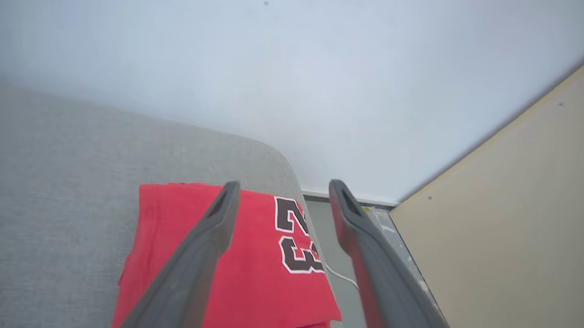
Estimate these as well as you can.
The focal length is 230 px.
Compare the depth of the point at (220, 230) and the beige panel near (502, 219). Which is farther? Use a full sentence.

Of the two, the point at (220, 230) and the beige panel near (502, 219), the farther is the beige panel near (502, 219).

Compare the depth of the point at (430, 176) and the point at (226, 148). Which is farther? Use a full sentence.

Of the two, the point at (430, 176) and the point at (226, 148), the farther is the point at (430, 176).

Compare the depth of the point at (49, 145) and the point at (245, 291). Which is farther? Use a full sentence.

Of the two, the point at (49, 145) and the point at (245, 291), the farther is the point at (49, 145).

